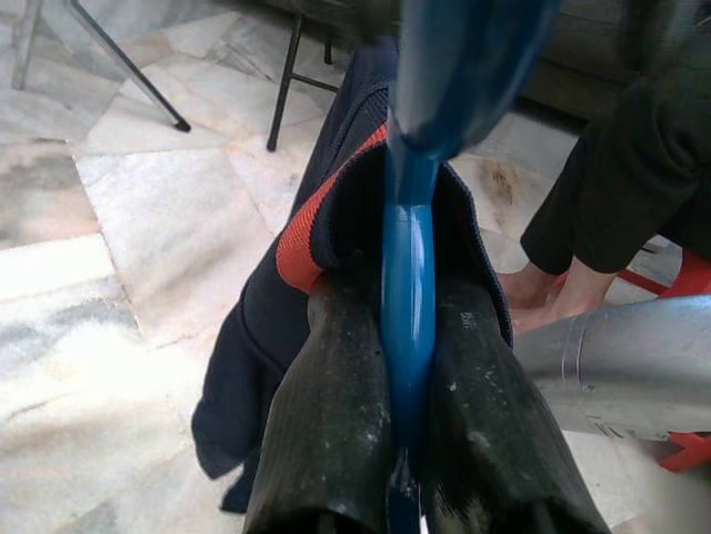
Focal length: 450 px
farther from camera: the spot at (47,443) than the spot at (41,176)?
No
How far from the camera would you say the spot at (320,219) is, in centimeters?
From the lens, the spot at (320,219) is about 8.0 cm away.
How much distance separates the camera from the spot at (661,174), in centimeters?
In camera coordinates, the spot at (661,174) has a depth of 54.4 cm.
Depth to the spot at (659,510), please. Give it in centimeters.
From where the picture was taken, the spot at (659,510) is about 84.6 cm away.
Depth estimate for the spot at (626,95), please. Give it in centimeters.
The estimated depth of the spot at (626,95) from the camera is 56.1 cm.
